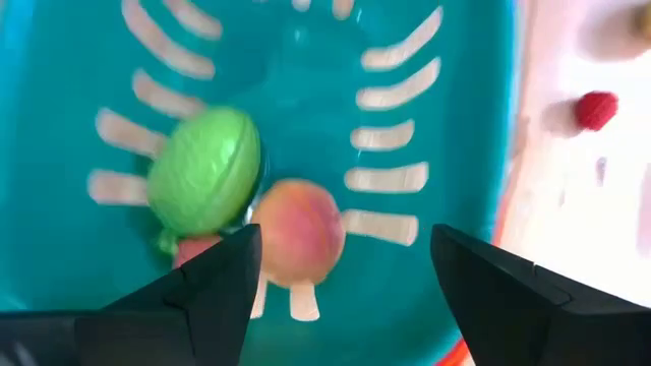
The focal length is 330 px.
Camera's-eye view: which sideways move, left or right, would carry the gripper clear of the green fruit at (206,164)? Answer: Right.
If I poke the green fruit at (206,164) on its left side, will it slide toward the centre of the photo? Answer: Yes.
